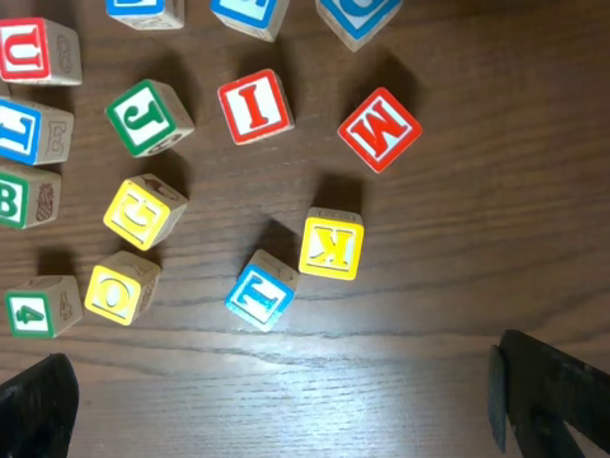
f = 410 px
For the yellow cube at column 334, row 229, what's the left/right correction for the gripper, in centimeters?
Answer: 3.1 right
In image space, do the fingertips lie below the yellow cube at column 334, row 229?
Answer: yes
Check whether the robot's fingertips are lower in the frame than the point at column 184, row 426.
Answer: no
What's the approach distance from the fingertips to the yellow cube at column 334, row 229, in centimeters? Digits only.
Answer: 12.0
